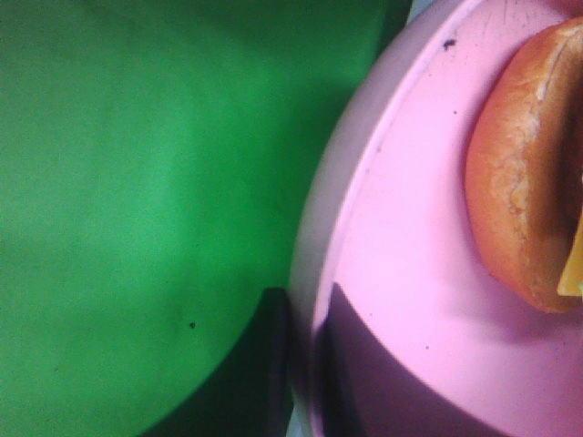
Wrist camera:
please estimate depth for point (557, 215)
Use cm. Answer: Looks like 14.0 cm.
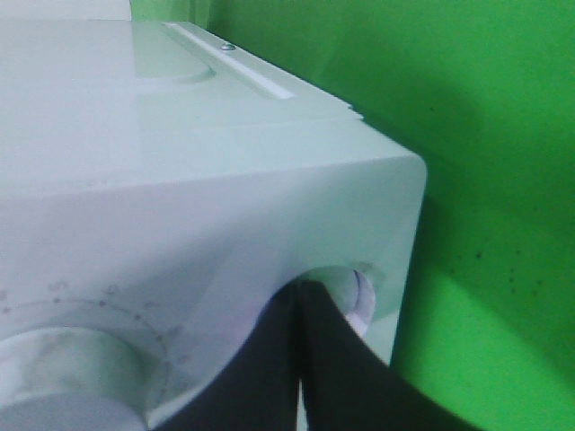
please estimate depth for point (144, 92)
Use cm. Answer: Looks like 13.6 cm.
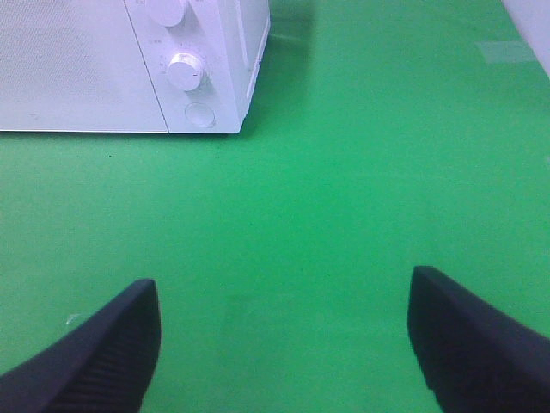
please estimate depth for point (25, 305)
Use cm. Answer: Looks like 38.7 cm.
